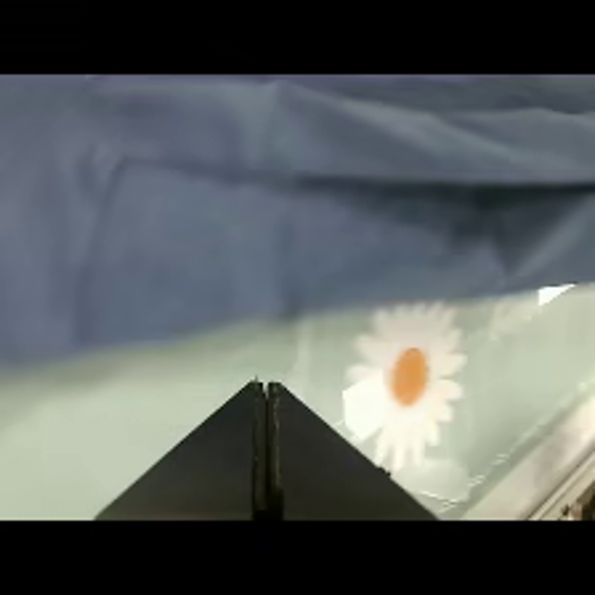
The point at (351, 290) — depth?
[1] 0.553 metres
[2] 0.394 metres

2

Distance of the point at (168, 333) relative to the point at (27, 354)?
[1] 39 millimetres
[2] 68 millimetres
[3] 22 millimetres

2

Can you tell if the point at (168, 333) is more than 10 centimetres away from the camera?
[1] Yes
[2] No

1

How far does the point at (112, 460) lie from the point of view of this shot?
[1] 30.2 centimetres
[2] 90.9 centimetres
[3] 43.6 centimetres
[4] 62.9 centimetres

1

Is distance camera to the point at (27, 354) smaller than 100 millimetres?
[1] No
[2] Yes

1

